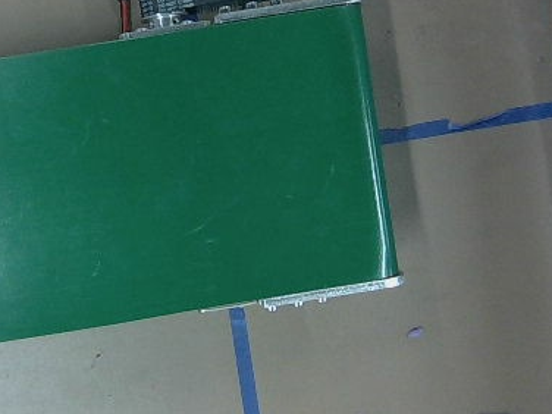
Q: When you look at this photo, can you tell me which of the two, the spot at pixel (264, 234) or the spot at pixel (429, 109), is positioned farther away from the camera that took it? Answer in a sentence.
A: The farther one is the spot at pixel (429, 109).
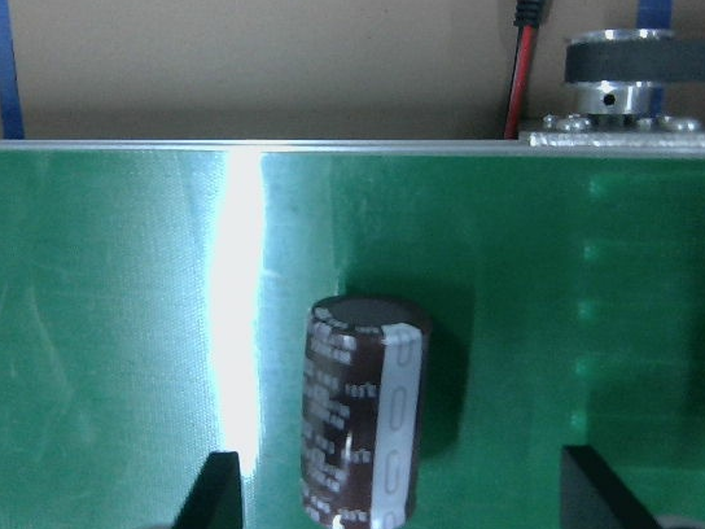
Q: When you look at this photo, can you tell me which of the two, the spot at pixel (70, 324) or the spot at pixel (402, 253), is positioned farther away from the camera that took it? Answer in a sentence.
A: The farther one is the spot at pixel (70, 324).
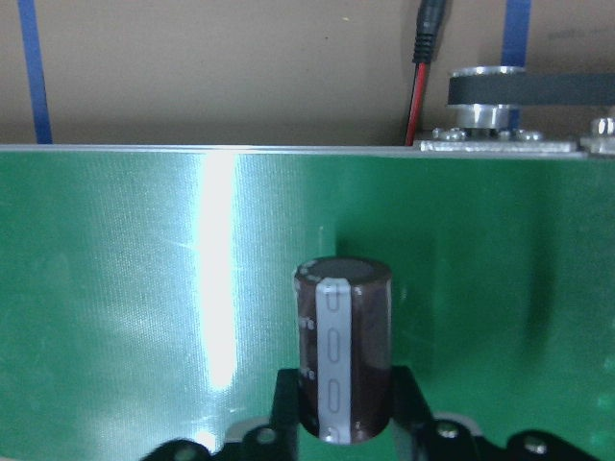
Q: When you look at this photo, can you tell me which of the two, the spot at pixel (219, 269) or the spot at pixel (532, 84), is positioned farther away from the camera that took it? Answer in a sentence.
A: The farther one is the spot at pixel (219, 269).
